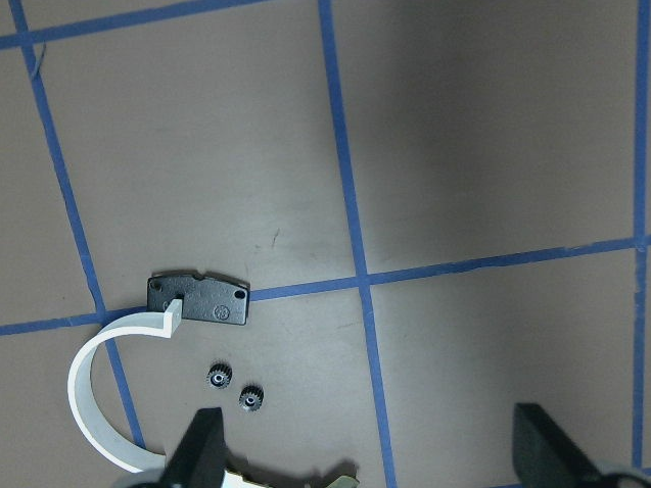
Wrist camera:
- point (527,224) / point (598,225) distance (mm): 62
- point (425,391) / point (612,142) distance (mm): 279
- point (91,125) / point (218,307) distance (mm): 193
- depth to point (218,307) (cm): 44
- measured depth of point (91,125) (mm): 407
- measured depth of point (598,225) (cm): 41
